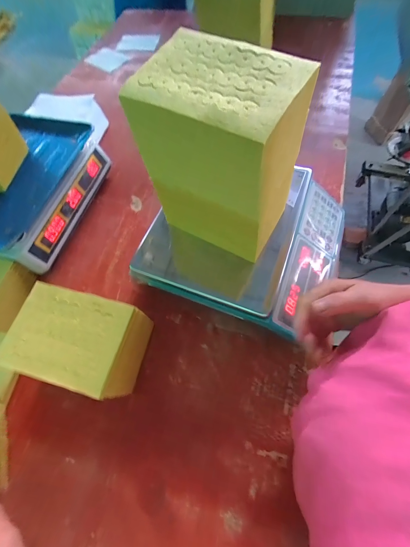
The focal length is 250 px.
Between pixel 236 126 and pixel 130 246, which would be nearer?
pixel 236 126

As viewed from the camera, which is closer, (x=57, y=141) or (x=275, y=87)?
(x=275, y=87)

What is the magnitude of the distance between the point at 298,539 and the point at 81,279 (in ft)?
1.722

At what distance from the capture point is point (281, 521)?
33.3 centimetres

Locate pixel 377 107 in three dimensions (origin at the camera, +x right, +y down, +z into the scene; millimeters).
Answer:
(1427, -1374, 2082)

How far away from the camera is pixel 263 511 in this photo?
33.8 centimetres

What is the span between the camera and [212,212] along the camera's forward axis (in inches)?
13.08

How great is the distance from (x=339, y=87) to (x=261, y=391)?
885 mm

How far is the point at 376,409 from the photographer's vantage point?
0.662 ft

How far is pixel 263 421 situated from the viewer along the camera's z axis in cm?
38.4

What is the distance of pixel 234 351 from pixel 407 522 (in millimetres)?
289

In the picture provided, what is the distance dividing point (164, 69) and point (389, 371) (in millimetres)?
348

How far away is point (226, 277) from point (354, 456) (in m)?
0.307

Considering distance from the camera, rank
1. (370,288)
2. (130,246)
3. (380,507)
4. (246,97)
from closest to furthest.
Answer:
(380,507)
(246,97)
(370,288)
(130,246)

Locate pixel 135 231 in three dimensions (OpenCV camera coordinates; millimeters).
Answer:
(-149, -89, 538)

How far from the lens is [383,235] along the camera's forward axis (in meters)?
1.137

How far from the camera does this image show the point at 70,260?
514 mm

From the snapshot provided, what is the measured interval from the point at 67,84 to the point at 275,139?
871 mm

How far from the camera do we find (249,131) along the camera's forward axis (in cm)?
20.3

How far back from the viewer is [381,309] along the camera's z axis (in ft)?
0.923

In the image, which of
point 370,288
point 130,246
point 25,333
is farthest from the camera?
point 130,246

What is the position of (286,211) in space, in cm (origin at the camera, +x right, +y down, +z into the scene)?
(13.9, -10.6, 42.6)

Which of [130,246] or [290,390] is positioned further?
[130,246]
